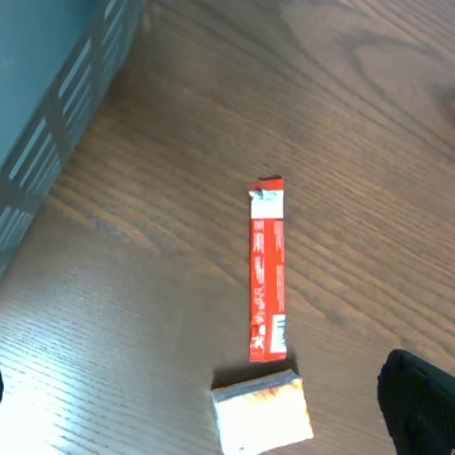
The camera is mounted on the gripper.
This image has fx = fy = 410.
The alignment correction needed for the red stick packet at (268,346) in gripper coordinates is 7.1 cm to the right and 17.4 cm down.
